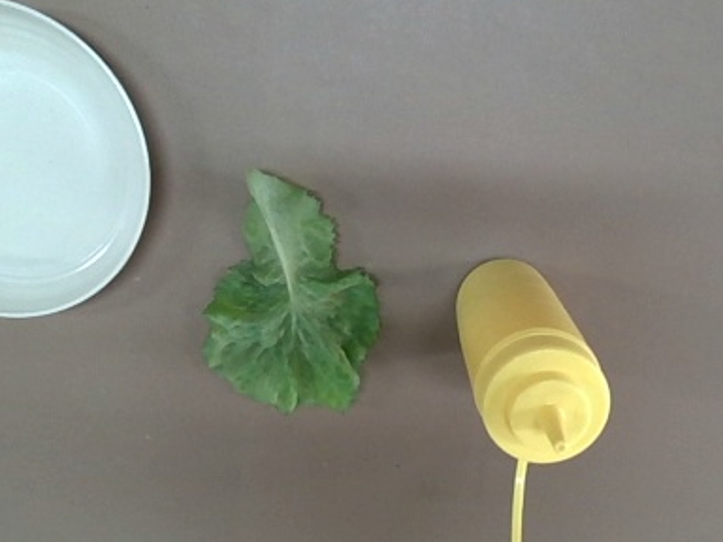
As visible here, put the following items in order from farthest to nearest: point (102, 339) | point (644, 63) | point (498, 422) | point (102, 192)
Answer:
1. point (102, 339)
2. point (102, 192)
3. point (644, 63)
4. point (498, 422)

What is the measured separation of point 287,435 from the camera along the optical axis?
0.533 meters

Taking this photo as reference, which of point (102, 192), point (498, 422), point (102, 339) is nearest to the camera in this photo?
point (498, 422)

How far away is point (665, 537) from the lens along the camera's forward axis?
1.769ft

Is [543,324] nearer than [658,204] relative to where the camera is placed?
Yes

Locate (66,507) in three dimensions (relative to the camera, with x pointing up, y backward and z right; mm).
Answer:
(-181, -557, -225)

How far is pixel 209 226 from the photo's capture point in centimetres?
49.5

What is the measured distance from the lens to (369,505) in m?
0.545

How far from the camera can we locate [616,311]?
19.44 inches

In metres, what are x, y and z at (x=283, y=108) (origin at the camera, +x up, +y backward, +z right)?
(0.103, -0.471, -0.049)

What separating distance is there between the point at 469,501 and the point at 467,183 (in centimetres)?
24.0

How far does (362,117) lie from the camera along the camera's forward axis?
0.470 metres

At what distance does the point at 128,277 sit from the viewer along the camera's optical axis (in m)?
0.507

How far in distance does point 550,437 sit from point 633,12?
0.272 metres

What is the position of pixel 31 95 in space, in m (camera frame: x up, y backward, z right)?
(0.111, -0.472, -0.208)

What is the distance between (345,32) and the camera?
0.457 meters

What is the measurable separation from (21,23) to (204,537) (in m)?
0.380

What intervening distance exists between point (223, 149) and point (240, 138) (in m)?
0.014

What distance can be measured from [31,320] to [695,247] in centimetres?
46.0

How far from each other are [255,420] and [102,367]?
0.376 feet

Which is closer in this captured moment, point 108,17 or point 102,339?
point 108,17

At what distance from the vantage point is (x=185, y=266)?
50.3cm

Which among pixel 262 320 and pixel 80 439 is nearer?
pixel 262 320
